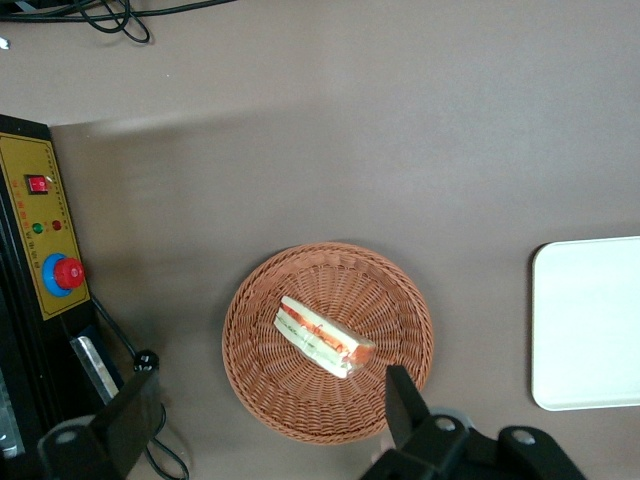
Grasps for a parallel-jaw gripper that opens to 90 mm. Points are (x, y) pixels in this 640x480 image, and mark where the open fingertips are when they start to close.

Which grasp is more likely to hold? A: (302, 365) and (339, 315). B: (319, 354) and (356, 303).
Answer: A

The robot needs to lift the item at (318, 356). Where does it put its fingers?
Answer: [[308, 365], [332, 314]]

